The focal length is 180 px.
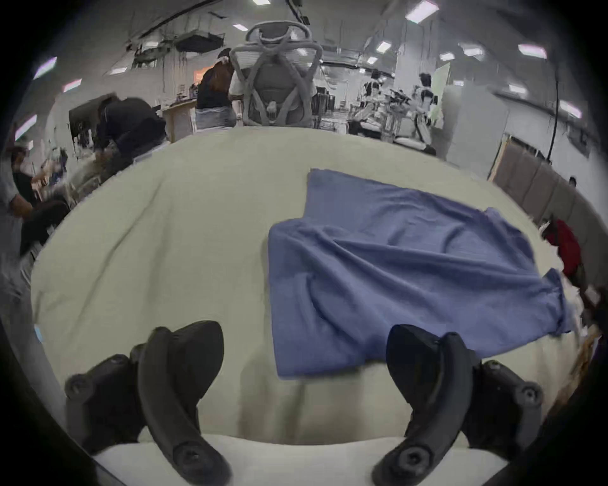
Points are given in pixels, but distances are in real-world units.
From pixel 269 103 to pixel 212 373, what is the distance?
1.177m

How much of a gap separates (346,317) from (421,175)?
51.1 cm

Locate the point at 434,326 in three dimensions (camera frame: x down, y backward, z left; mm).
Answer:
(79, -131, -124)

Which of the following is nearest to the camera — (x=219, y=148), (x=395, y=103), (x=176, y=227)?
(x=176, y=227)

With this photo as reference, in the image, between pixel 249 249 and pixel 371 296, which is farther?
pixel 249 249

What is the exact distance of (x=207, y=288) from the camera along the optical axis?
0.493 ft

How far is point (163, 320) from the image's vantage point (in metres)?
0.120

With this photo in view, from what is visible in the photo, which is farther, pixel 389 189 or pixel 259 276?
pixel 389 189

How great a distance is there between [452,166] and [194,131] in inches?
73.39

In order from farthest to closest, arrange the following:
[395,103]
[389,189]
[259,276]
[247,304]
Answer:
[395,103], [389,189], [259,276], [247,304]

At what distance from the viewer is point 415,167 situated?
0.496 m

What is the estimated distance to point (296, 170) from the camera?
1.181 ft

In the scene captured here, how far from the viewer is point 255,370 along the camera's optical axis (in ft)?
0.347

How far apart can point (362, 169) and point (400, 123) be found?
138.55 inches

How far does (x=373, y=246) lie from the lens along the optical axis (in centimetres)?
18.7

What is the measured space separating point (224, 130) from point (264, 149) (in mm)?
557

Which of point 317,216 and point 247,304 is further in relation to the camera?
point 317,216

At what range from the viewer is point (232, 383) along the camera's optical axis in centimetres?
9.6

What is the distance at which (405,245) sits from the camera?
0.681 ft

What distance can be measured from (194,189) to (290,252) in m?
0.245

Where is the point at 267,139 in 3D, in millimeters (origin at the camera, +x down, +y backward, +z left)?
(-387, -588, 137)

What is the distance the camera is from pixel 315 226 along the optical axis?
0.206 meters

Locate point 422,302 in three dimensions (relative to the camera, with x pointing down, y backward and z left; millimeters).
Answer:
(59, -150, -118)
